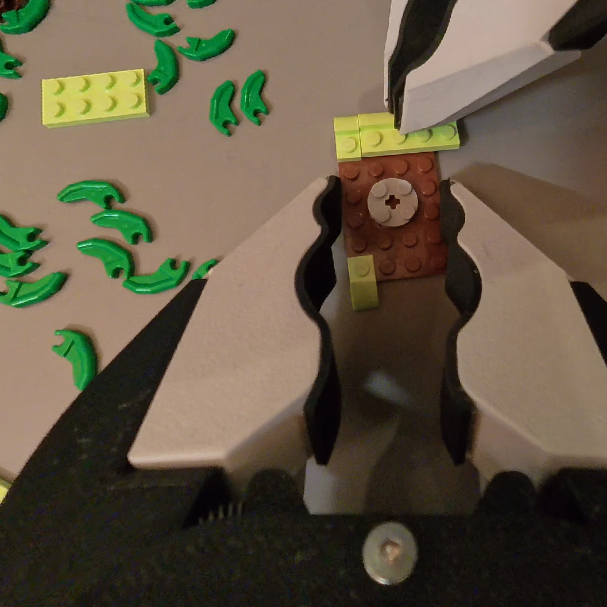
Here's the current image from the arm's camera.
Depth-wise, of point 138,239 and point 454,603, the nearer is point 454,603.
The distance separating the brown studded plate located at 402,247 and the lime plate located at 420,137 is roughly 0.036 metres.
The depth at the lime plate located at 420,137 is 0.139 metres.
Between the brown studded plate located at 402,247 and point 102,8, the more distant from the lens is point 102,8.
Along the camera's viewing axis, point 281,329 is 0.088 metres out.
The camera sees point 582,17 at a depth of 0.068 metres.
